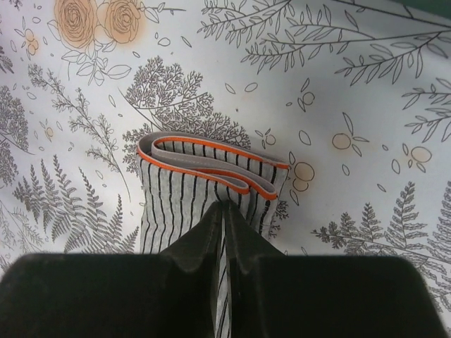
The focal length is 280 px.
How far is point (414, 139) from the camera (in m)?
0.12
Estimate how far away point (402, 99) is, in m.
0.12
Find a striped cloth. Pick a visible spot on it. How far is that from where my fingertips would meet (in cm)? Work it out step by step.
Where the fingertips would meet: pixel (223, 207), depth ≈ 14.9 cm
Striped cloth: pixel (188, 172), depth ≈ 14.9 cm
Forward = object depth - fingertip depth = 14.9 - 14.9 = 0.0 cm
Right of the fingertips ≈ -1.9 cm
Down from the fingertips ≈ -1.9 cm
Distance = √(forward² + right² + down²) = √(0.0² + (-1.9)² + (-1.9)²) = 2.7 cm
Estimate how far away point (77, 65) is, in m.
0.19
